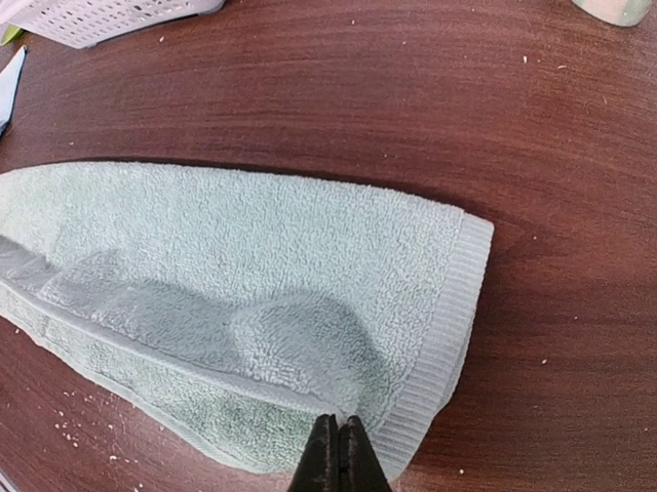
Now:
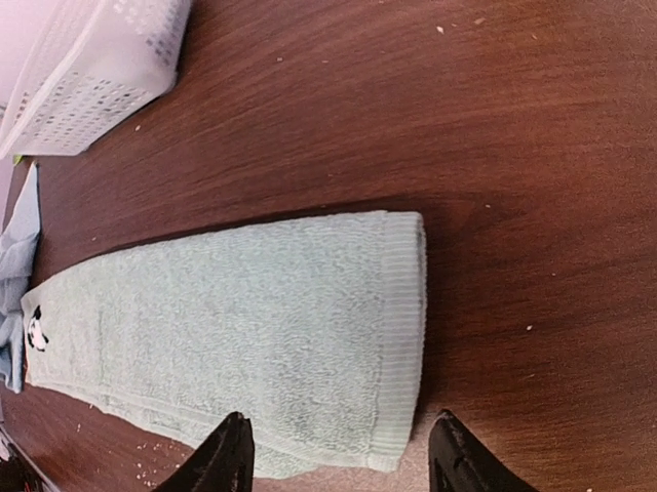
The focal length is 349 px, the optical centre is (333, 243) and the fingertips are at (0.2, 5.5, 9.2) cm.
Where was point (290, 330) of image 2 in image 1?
[317, 302]
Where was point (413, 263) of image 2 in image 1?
[479, 270]
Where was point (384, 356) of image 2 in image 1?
[423, 352]
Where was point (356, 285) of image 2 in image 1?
[415, 269]
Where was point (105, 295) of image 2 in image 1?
[74, 209]
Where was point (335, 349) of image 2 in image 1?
[367, 332]
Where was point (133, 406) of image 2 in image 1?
[78, 346]
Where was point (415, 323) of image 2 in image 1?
[464, 330]
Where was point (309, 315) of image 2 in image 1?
[348, 290]
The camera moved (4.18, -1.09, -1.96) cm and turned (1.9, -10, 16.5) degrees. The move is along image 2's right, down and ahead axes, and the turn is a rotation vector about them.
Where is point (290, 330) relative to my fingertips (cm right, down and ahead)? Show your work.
Match in image 1: (317, 302)
Lens distortion: small
Without the rotation = (317, 302) rotated by (-1.9, 10, -16.5) degrees = (397, 308)
Shift in x = 397 − 290 = 107 px
Pixels from centre = 397 − 333 = 64 px
Depth = (focal length × move right − pixels from centre × move ahead) ÷ shift = (349 × 4.18 − 64 × (-1.96)) ÷ 107 = (1458.82 − (-125.44)) ÷ 107 = 1584.26 ÷ 107 = 14.8 cm
Right of the camera = (x − centre x) × depth ÷ focal length = (290 − 333) × 14.8 ÷ 349 = -1.8 cm
Down from the camera = (y − centre y) × depth ÷ focal length = (330 − 243) × 14.8 ÷ 349 = 3.7 cm
Offset = (right, down, depth) − fingertips = (-1.8, 3.7, 14.8) − (0.2, 5.5, 9.2) = (-2.0, -1.8, 5.6) cm
Is that point where the fingertips would close? no
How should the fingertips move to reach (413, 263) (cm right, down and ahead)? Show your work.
Match in image 1: (479, 270)
Lens distortion: small
Without the rotation = (479, 270) rotated by (-1.9, 10, -16.5) degrees = (560, 229)
Shift in x = 560 − 413 = 147 px
Pixels from centre = 560 − 333 = 227 px
Depth = (focal length × move right − pixels from centre × move ahead) ÷ shift = (349 × 4.18 − 227 × (-1.96)) ÷ 147 = (1458.82 − (-444.92)) ÷ 147 = 1903.74 ÷ 147 = 13.0 cm
Right of the camera = (x − centre x) × depth ÷ focal length = (413 − 333) × 13.0 ÷ 349 = 3.0 cm
Down from the camera = (y − centre y) × depth ÷ focal length = (263 − 243) × 13.0 ÷ 349 = 0.7 cm
Offset = (right, down, depth) − fingertips = (3.0, 0.7, 13.0) − (0.2, 5.5, 9.2) = (2.8, -4.8, 3.8) cm
Is that point where the fingertips would close? no
